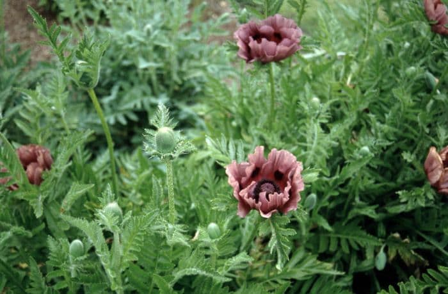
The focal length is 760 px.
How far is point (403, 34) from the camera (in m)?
1.48
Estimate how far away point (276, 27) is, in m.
1.21
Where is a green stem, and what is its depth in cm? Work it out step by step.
Pixel: (107, 138)
Endpoints: (93, 89), (118, 195)
Size in pixels = √((118 − 93)² + (195 − 89)²) = 109 px
Real size ≈ 17.2 cm
Depth = focal length × real size / size in pixels = 760 × 17.2 / 109 = 119.9 cm
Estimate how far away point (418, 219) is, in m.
1.27
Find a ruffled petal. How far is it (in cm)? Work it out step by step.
Pixel: (433, 166)
Endpoints: (432, 147), (433, 185)
Size in pixels = √((433 − 432)² + (185 − 147)²) = 38 px
Real size ≈ 5.9 cm
Depth = focal length × real size / size in pixels = 760 × 5.9 / 38 = 118.0 cm
